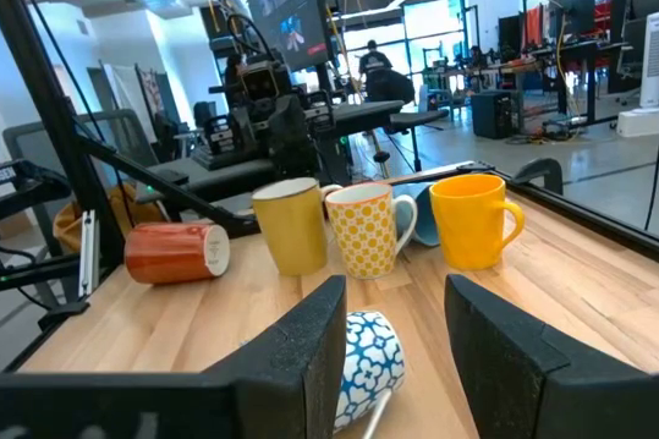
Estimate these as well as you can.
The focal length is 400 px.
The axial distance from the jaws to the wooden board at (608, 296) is 24.0 cm.
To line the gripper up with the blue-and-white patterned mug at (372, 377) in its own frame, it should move 0.5 cm to the left and 14.1 cm down.
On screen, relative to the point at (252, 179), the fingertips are lower.
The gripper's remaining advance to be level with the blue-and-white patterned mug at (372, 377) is 12.3 cm.
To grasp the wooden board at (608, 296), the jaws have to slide right.
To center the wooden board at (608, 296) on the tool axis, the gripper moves 22.9 cm to the right and 14.8 cm down.
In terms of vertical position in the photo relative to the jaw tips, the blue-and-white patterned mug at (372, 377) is further down.
